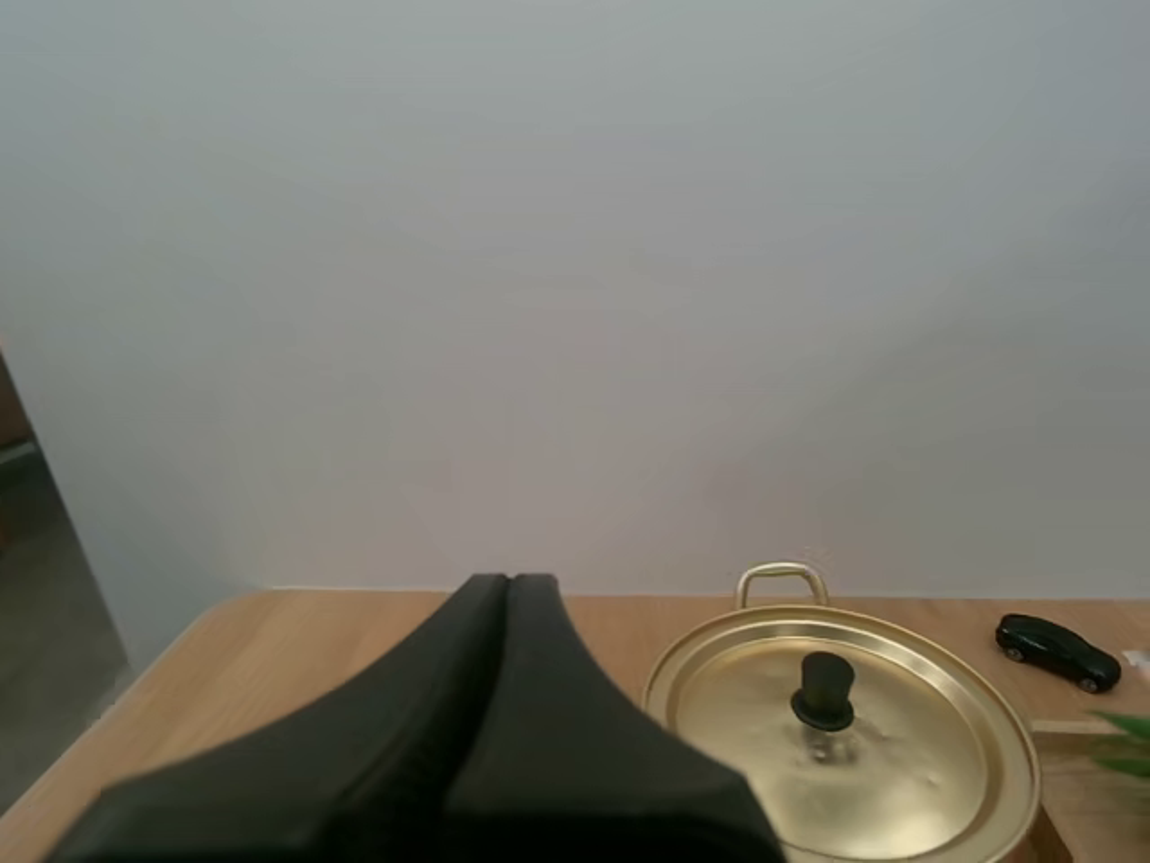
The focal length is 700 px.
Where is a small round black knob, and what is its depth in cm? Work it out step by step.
Position in the image: (820, 702)
Endpoints: (821, 728), (824, 651)
Apparent size = √((824 - 821)² + (728 - 651)²) = 77 px
Actual size ≈ 3.4 cm
Distance from the camera = focal length · actual size / apparent size = 700 · 3.4 / 77 = 30.9 cm
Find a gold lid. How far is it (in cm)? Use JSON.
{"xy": [924, 772], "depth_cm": 29.2}
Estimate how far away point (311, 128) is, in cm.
44.0
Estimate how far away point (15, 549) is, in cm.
165.6
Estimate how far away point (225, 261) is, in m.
0.478
